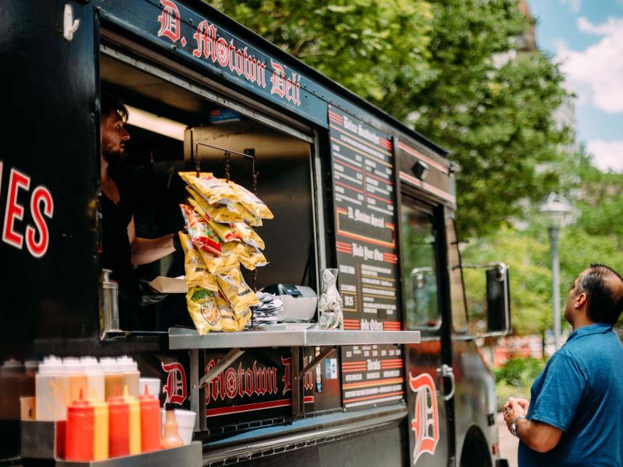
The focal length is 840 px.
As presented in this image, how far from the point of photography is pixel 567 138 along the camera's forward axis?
17212 millimetres

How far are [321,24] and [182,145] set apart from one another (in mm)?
4820

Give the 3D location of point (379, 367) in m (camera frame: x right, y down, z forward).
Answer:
(0.39, 0.77, 4.86)

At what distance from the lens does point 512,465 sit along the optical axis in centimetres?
1151

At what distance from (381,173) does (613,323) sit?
80.3 inches

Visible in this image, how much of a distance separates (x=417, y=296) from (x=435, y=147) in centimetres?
124

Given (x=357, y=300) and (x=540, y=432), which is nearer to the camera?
(x=540, y=432)

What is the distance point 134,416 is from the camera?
2405mm

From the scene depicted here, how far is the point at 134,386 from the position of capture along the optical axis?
8.39 feet

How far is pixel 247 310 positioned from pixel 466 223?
14.1 m

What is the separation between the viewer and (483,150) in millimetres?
15893

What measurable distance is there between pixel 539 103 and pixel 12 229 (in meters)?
15.3

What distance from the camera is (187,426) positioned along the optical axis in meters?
2.65

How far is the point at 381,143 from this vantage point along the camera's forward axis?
5333mm

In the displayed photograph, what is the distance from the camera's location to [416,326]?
5805 mm

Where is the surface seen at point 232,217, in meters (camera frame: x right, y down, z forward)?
(-0.30, -0.06, 3.23)

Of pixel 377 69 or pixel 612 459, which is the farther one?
pixel 377 69

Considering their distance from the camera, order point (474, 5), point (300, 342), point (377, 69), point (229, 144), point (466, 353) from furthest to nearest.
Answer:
point (474, 5) → point (377, 69) → point (466, 353) → point (229, 144) → point (300, 342)

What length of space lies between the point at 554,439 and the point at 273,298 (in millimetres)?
1333

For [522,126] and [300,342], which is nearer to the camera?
[300,342]

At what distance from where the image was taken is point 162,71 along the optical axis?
10.8 feet

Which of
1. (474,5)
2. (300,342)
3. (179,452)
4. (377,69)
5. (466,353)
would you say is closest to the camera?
(179,452)

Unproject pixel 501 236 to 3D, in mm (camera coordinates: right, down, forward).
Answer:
(7271, 112, 32103)
